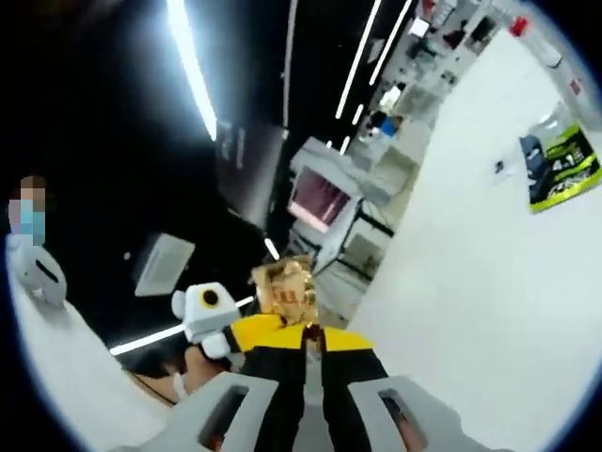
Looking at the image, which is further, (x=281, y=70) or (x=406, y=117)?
(x=281, y=70)

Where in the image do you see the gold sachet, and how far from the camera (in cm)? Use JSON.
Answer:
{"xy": [286, 291], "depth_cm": 13.7}

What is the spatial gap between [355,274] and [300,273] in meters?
1.800

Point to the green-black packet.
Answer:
(559, 169)

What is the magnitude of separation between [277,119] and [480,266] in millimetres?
3711

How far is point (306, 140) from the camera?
4.570m

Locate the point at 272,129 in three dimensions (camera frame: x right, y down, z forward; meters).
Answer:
(-0.130, -0.332, 0.555)

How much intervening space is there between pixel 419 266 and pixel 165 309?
167.82 inches

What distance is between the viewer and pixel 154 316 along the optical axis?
2.671m

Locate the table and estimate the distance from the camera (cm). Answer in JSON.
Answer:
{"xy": [470, 254], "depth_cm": 20.2}

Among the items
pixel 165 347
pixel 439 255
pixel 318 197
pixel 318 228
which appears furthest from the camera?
pixel 165 347

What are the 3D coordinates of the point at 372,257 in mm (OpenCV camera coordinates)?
(654, 244, 2130)

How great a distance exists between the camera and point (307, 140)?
4584 millimetres

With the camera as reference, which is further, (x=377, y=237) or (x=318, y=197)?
(x=377, y=237)

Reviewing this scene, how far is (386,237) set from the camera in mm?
2019

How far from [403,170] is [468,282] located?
11.634 feet

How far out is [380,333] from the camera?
0.308 m

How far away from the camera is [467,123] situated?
0.354 metres

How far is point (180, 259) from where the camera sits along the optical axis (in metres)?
2.319

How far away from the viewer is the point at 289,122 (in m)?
3.583
